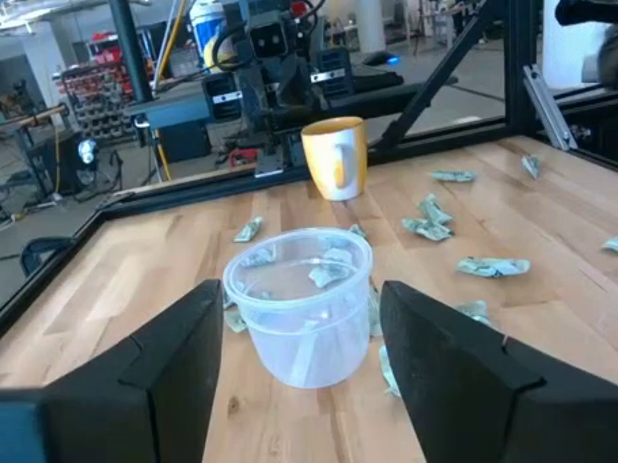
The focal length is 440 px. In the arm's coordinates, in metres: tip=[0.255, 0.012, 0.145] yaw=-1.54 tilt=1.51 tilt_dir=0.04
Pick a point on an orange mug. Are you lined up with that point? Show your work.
Orange mug: pixel (337, 156)
Where the gripper would land if it went straight down: below the image
Offset right in the image ≈ 0.054 m
Offset up in the image ≈ 0.370 m
Image right, in the arm's axes = (cos(yaw), sin(yaw)) = (cos(-1.54), sin(-1.54)) = (0.031, -1.000)
Image up, in the arm's axes = (-sin(yaw), cos(yaw)) = (1.000, 0.031)
Move = offset right · image right + offset up · image up = 0.054 · (0.031, -1.000) + 0.370 · (1.000, 0.031) = (0.372, -0.043) m
New position = tip + move = (0.255, 0.012) + (0.372, -0.043) = (0.627, -0.031) m
Length of the move = √(0.372² + (-0.043)²) = 0.374 m
Lined up (within 0.02 m)? 0.374 ≥ 0.02, so no
